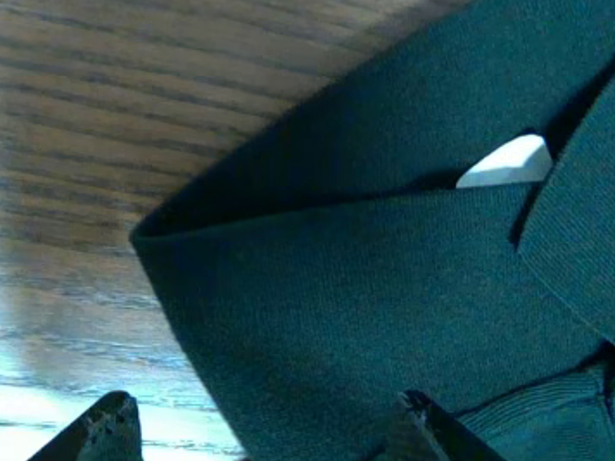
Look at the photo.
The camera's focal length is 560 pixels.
Question: The gripper tips — how far from the dark fabric located at 356,282, in mm?
Answer: Around 51 mm.

Question: The gripper tips — how far from the white tag located at 517,163, in mm?
Answer: Around 101 mm.

